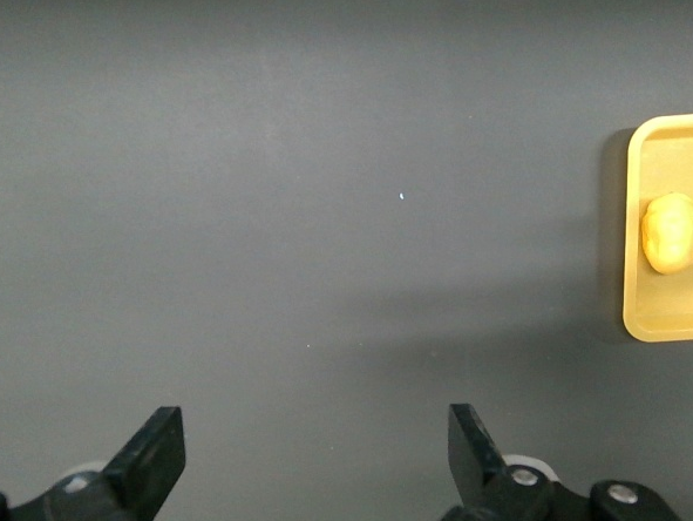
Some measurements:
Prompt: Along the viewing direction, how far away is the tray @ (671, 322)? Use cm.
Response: 56.2 centimetres

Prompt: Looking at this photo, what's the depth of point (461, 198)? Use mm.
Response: 552 millimetres

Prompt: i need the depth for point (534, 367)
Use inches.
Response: 23.0 inches

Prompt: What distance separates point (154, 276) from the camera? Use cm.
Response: 57.0 centimetres

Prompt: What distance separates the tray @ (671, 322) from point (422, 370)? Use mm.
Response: 315 millimetres

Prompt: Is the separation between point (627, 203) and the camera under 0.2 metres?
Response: no

